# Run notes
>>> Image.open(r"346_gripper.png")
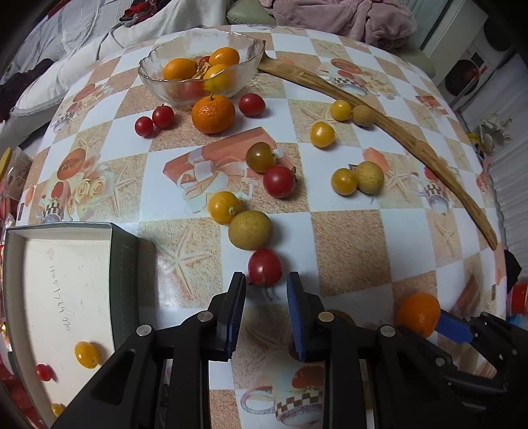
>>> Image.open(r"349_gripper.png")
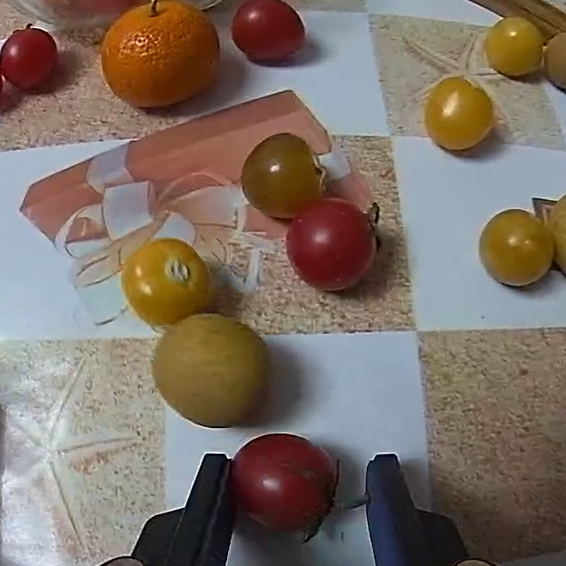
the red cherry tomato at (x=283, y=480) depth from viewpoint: 0.110 m
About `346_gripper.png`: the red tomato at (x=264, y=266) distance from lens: 0.120 m
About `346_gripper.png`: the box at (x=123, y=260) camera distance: 0.107 m
